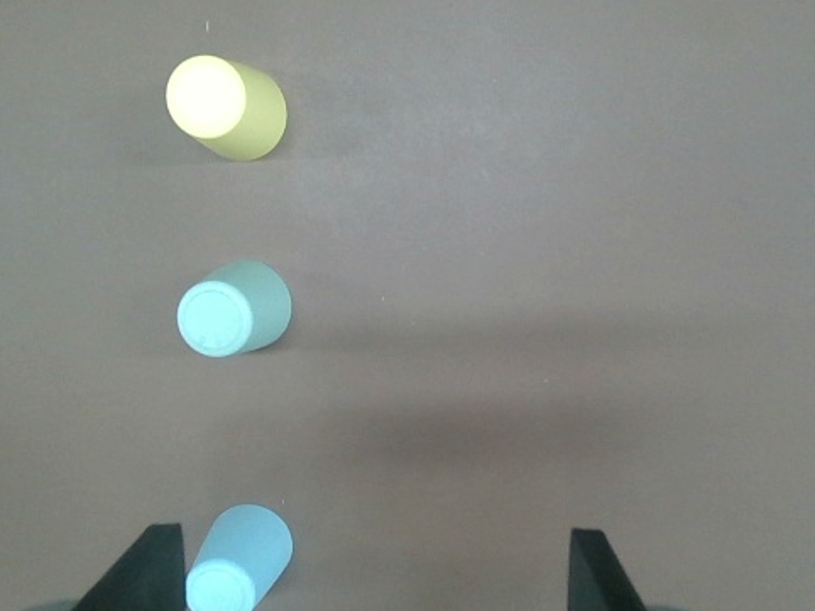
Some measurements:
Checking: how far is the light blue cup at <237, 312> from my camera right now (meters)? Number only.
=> 0.471
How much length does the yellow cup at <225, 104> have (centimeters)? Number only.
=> 9.6
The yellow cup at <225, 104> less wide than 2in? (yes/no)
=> no
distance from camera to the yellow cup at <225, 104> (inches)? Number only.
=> 17.8
